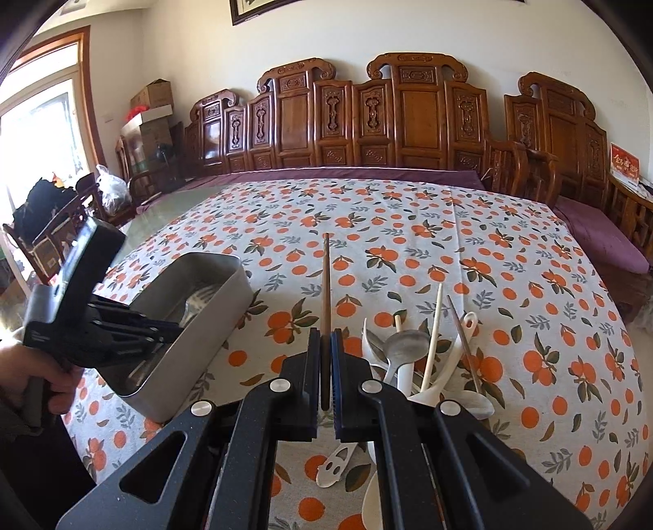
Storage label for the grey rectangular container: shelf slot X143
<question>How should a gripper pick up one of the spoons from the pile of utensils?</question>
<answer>Grip it gently by the handle.</answer>
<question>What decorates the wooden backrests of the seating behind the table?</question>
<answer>Carved ornamental panels</answer>
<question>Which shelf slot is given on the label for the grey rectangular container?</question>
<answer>The label gives shelf slot X143.</answer>
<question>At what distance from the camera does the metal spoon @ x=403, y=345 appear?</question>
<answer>215 mm</answer>
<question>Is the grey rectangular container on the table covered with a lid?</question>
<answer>No, the container is open at the top.</answer>
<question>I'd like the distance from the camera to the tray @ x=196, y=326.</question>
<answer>211 mm</answer>
